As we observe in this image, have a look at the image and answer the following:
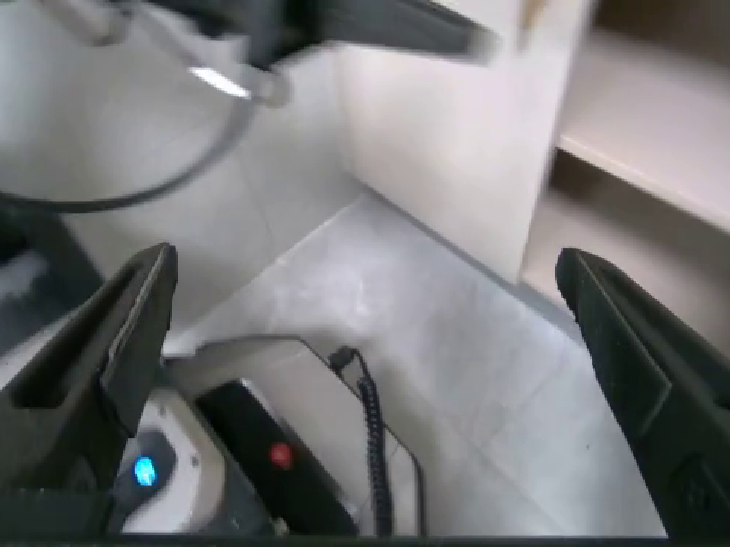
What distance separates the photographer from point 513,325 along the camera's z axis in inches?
36.25

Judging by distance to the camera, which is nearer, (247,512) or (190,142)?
(247,512)

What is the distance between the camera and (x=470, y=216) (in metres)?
0.794

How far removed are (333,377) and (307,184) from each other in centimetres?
48.7

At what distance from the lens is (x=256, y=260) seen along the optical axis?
3.464ft

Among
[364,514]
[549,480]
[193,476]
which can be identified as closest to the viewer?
[193,476]

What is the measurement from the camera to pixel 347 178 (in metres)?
1.072

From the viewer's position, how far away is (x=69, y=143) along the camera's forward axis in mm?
658

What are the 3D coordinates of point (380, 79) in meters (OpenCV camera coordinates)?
(0.022, -0.284, 0.733)

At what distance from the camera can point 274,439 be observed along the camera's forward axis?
61.5 centimetres

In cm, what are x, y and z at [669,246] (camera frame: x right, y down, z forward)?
(49.1, -4.3, 83.7)

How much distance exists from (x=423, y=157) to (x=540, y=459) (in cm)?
50.9

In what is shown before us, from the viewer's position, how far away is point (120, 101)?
0.672 m

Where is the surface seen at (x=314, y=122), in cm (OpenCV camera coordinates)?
(-9.6, -27.9, 91.8)

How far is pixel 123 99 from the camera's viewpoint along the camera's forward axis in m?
0.672

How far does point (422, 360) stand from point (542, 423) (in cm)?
22.1

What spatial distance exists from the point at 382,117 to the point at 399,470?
0.523 m

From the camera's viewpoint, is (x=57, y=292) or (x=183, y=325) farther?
(x=183, y=325)

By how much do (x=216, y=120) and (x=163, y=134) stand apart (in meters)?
0.090

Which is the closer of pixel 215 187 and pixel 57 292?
pixel 57 292

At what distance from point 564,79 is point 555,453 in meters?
0.572

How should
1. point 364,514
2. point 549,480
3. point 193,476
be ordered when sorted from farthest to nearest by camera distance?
point 549,480, point 364,514, point 193,476

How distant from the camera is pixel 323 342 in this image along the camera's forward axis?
96.7 centimetres
